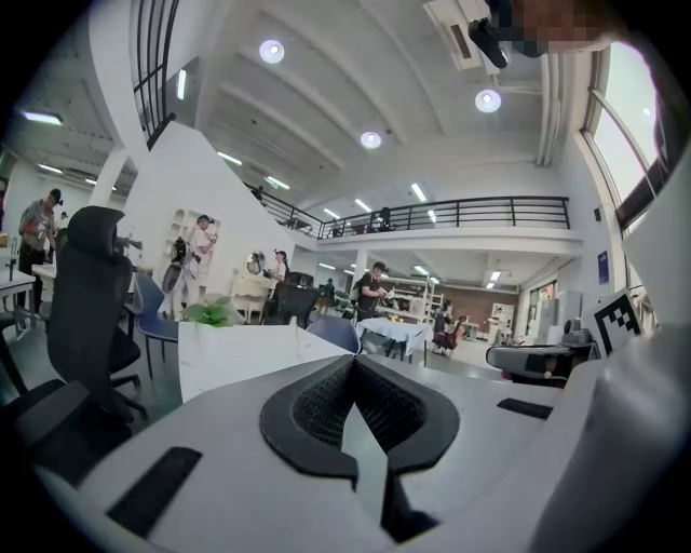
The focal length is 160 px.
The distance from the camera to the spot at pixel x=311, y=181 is 5.7 metres.
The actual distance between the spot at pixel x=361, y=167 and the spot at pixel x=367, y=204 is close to 1.3 metres.
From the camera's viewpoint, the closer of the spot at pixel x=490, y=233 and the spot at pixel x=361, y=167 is the spot at pixel x=490, y=233.
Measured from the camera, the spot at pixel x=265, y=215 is 3.3 metres away.
